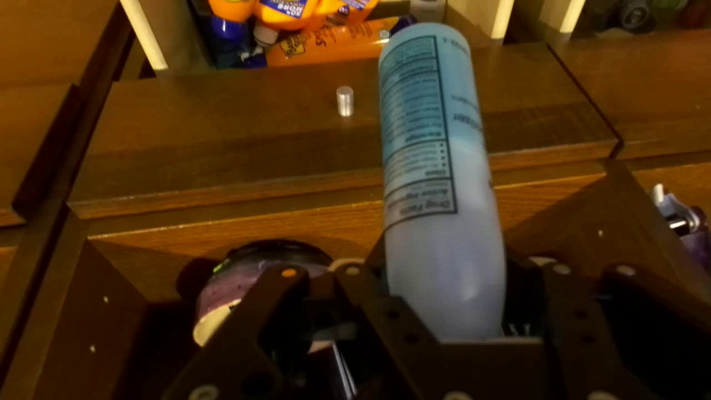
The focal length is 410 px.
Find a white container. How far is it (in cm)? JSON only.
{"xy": [442, 231], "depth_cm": 13.3}
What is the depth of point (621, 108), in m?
0.288
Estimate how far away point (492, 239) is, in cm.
13.6
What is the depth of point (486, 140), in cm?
27.0
